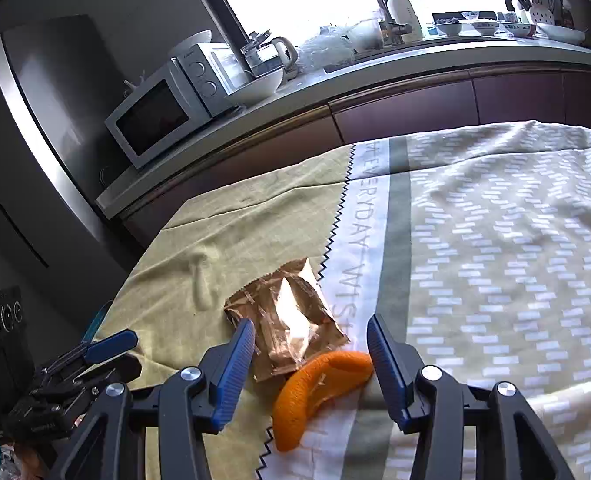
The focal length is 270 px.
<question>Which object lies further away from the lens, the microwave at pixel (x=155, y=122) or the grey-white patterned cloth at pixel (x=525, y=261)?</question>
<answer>The microwave.</answer>
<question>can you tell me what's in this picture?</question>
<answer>black and blue gripper fingers reach toward a shiny crumpled wrapper and a curved piece of orange peel on a cloth-covered table, with a kitchen counter and microwave behind.</answer>
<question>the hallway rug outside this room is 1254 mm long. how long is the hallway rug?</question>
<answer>the hallway rug is 1254 mm long.</answer>
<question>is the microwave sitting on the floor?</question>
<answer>no, the microwave is up on the counter.</answer>
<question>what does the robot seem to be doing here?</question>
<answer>clearing scraps off a table</answer>
